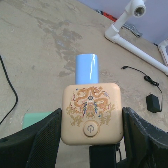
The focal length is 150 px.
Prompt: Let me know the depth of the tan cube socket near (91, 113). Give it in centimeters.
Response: Estimated at 13 centimeters.

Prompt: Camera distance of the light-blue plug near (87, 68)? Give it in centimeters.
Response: The camera is 16 centimeters from the light-blue plug near (87, 68).

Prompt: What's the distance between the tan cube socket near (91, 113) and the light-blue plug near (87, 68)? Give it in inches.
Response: Approximately 2 inches.

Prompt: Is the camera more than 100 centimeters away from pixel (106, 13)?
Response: Nope

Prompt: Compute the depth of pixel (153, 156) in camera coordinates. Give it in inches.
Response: Looks like 3 inches.

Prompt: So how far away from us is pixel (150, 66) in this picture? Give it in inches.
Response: Estimated at 24 inches.

